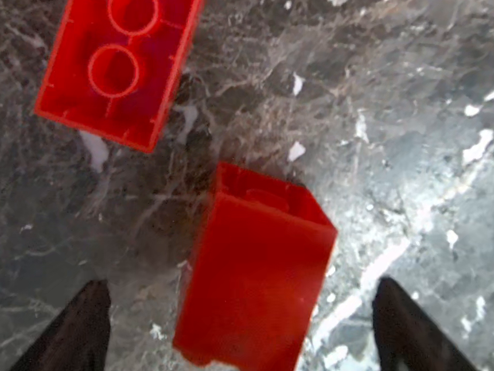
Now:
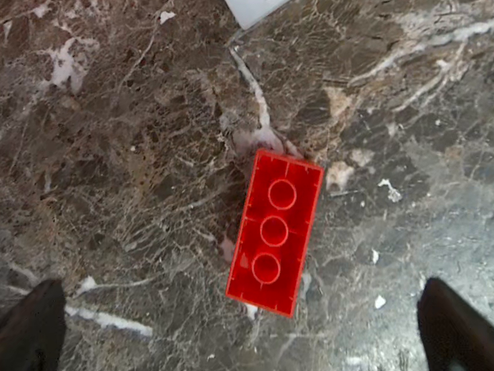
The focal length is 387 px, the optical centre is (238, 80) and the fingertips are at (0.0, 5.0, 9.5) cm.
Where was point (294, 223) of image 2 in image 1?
[171, 2]
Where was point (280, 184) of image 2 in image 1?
out of view
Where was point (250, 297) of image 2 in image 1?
[81, 119]
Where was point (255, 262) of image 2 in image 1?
[94, 60]
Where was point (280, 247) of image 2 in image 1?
[142, 37]
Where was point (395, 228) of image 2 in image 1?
[332, 45]
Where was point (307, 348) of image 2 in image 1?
[181, 216]
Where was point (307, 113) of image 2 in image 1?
out of view
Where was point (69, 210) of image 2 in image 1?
out of view
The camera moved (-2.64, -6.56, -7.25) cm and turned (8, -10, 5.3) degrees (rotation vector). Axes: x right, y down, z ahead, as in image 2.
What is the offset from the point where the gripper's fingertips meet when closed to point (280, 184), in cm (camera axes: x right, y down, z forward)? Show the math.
Match in image 1: out of view, so can't triangulate
Depth by eye ≈ 17.8 cm
Right of the camera ≈ 1.9 cm
Down from the camera ≈ 4.5 cm
From the fingertips = (right, down, depth) - fingertips = (1.9, 4.5, 17.8) - (0.0, 5.0, 9.5) = (1.9, -0.5, 8.3) cm
Would the fingertips close on that exact spot? no
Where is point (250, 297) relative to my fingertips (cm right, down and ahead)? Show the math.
Match in image 1: (81, 119)
Lens distortion: small, but non-square pixels can throw off triangulation
Depth by eye ≈ 17.4 cm
Right of the camera ≈ 0.5 cm
Down from the camera ≈ 9.1 cm
From the fingertips = (right, down, depth) - fingertips = (0.5, 9.1, 17.4) - (0.0, 5.0, 9.5) = (0.5, 4.1, 7.9) cm
Would the fingertips close on that exact spot? no
